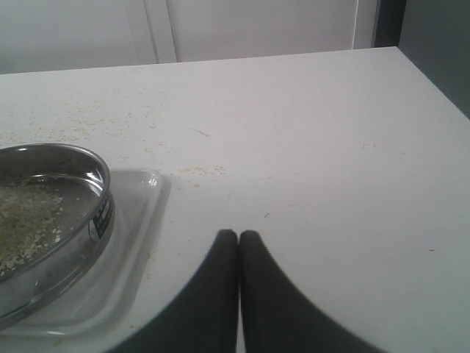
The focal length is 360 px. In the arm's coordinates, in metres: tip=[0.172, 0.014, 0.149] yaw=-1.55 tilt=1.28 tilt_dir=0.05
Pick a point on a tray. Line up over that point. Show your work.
Tray: pixel (139, 213)
Spot straight below the gripper: below the picture
Gap right in the picture ≈ -0.109 m
Gap up in the picture ≈ 0.186 m
Picture right, in the arm's axes = (cos(yaw), sin(yaw)) = (cos(-1.55), sin(-1.55)) = (0.021, -1.000)
Picture up, in the arm's axes = (-sin(yaw), cos(yaw)) = (1.000, 0.021)
Move = gap right × picture right + gap up × picture up = -0.109 × (0.021, -1.000) + 0.186 × (1.000, 0.021) = (0.184, 0.113) m
Target = tip + move = (0.172, 0.014) + (0.184, 0.113) = (0.356, 0.127) m
Distance to move = √(0.184² + 0.113²) = 0.216 m
Lined up before the move (within 0.02 m)? 0.216 ≥ 0.02, so no
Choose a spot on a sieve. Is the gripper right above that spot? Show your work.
Sieve: pixel (97, 170)
Spot straight below the gripper: below the picture
Gap right in the picture ≈ -0.147 m
Gap up in the picture ≈ 0.207 m
Picture right, in the arm's axes = (cos(yaw), sin(yaw)) = (cos(-1.55), sin(-1.55)) = (0.021, -1.000)
Picture up, in the arm's axes = (-sin(yaw), cos(yaw)) = (1.000, 0.021)
Move = gap right × picture right + gap up × picture up = -0.147 × (0.021, -1.000) + 0.207 × (1.000, 0.021) = (0.204, 0.151) m
Target = tip + move = (0.172, 0.014) + (0.204, 0.151) = (0.376, 0.165) m
Distance to move = √(0.204² + 0.151²) = 0.254 m
Lined up (within 0.02 m)? 0.254 ≥ 0.02, so no
